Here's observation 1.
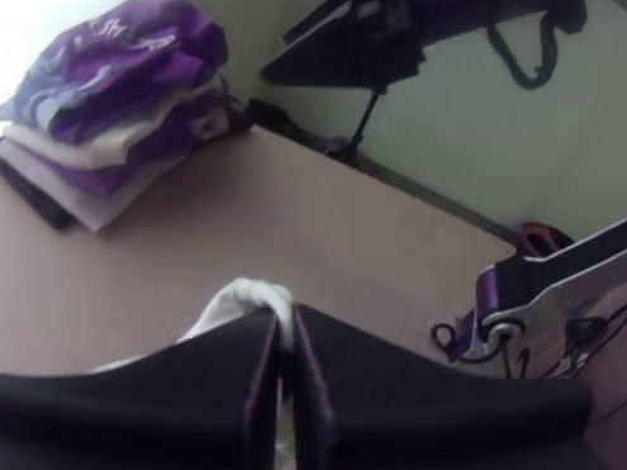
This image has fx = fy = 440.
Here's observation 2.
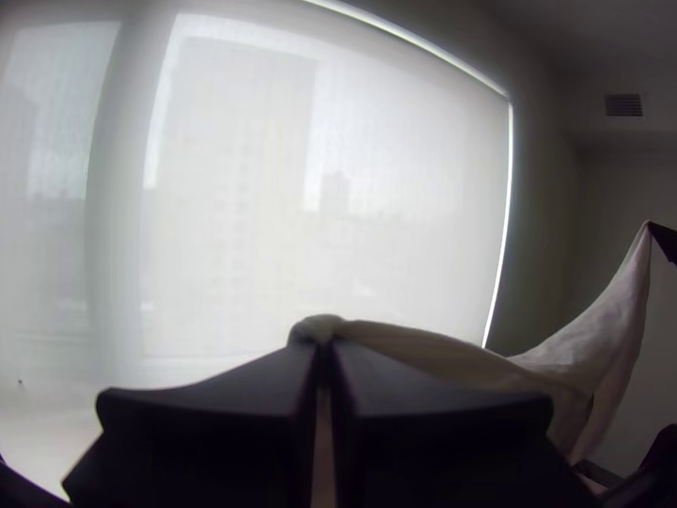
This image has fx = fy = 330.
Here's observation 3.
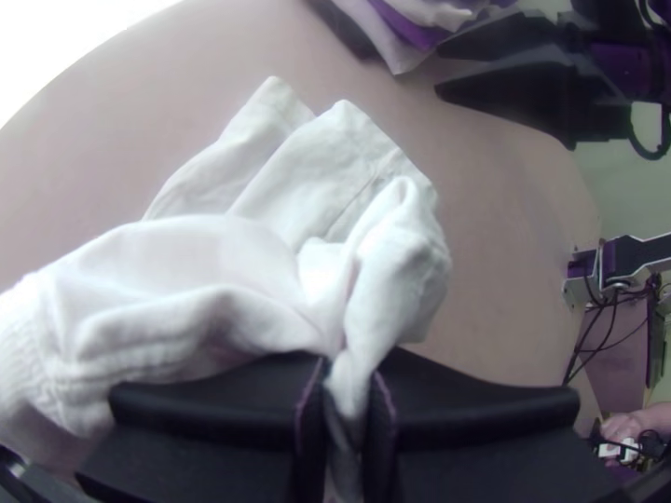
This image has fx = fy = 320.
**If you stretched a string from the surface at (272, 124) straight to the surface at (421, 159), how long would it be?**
Looks like 0.172 m.

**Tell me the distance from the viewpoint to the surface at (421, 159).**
The camera is 0.332 m from the surface at (421, 159).

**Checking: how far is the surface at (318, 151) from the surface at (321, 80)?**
Somewhere around 0.116 m.

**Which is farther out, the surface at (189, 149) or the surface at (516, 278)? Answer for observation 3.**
I think the surface at (516, 278).

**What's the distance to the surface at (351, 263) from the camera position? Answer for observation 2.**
0.855 m from the camera.

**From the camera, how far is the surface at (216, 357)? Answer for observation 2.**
About 0.712 m.

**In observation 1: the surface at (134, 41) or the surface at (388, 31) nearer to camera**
The surface at (388, 31), by the look of it.

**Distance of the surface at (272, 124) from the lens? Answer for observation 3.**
About 0.238 m from the camera.

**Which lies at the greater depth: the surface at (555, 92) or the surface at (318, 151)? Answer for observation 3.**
I think the surface at (318, 151).

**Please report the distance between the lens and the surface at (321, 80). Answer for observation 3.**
It's 0.299 m away.

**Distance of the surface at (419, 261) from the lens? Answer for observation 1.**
Estimated at 0.573 m.

